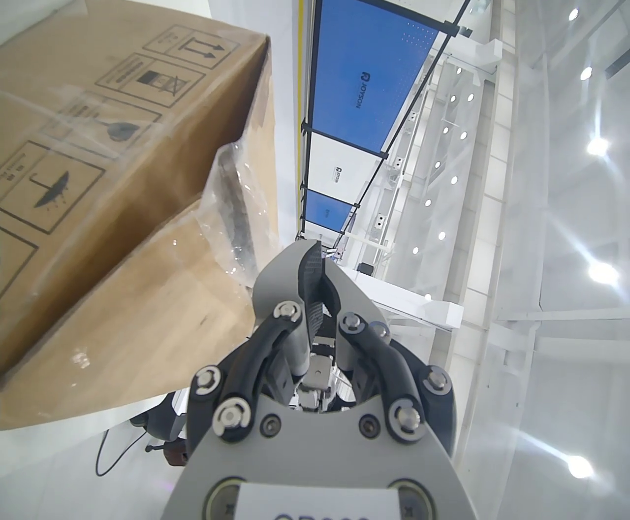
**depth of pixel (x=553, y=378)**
535.7 centimeters

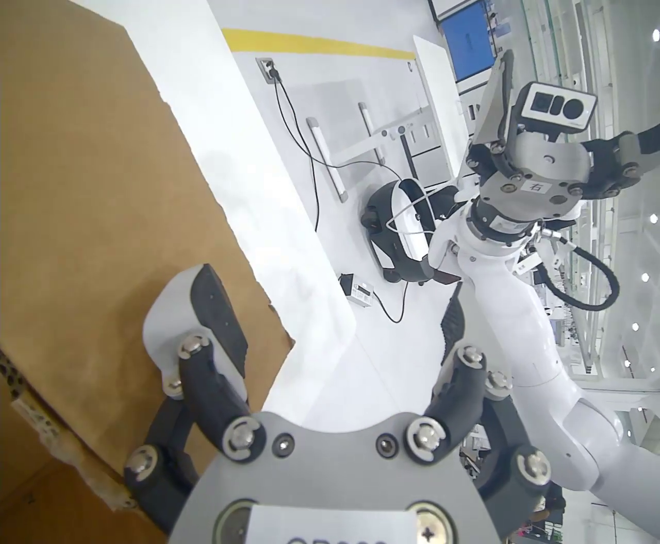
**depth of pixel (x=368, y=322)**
168.9 centimeters

